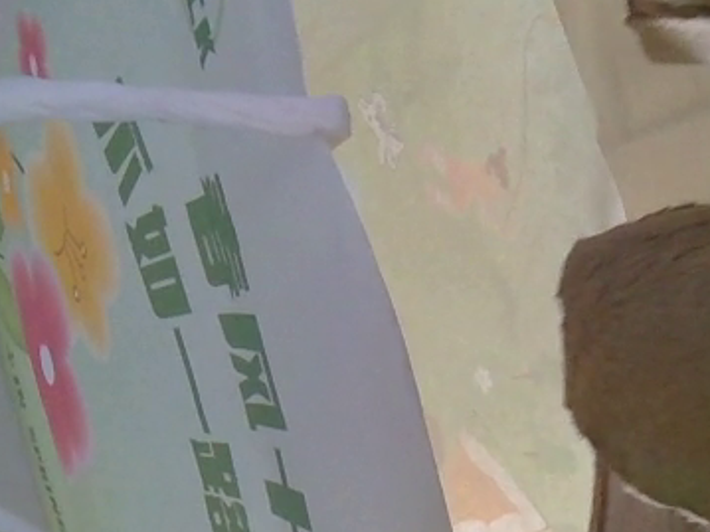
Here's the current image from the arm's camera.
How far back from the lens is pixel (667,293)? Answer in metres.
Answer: Around 0.082 metres.
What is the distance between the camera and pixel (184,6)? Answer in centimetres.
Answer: Maybe 12.9 centimetres.
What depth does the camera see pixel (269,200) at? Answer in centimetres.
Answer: The depth is 11.4 centimetres.
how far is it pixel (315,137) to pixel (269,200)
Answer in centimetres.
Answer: Just about 1.6 centimetres.
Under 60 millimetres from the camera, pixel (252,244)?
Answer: No.
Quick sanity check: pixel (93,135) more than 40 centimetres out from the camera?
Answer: No.
